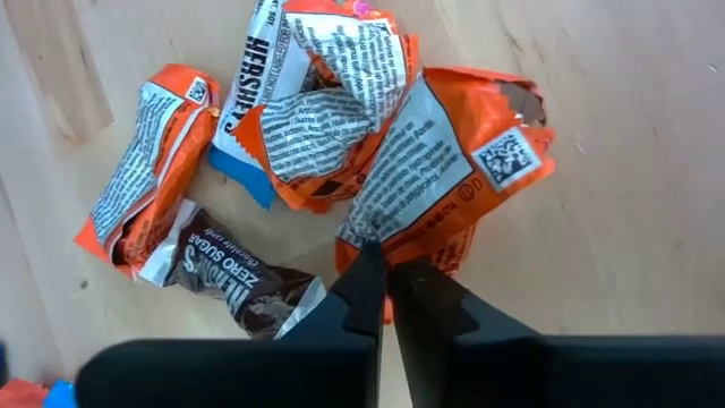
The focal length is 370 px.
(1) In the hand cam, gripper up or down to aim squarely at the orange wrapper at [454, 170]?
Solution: Up, in the camera frame.
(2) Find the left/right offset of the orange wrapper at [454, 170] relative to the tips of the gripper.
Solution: 0.010 m right.
